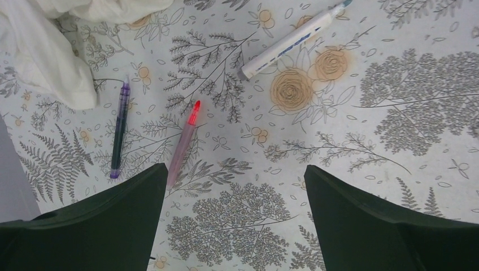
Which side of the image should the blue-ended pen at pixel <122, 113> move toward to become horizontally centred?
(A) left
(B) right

B

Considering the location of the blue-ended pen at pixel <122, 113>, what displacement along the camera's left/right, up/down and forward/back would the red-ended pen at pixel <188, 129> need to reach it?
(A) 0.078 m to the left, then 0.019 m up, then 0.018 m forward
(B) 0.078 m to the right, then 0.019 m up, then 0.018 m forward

A

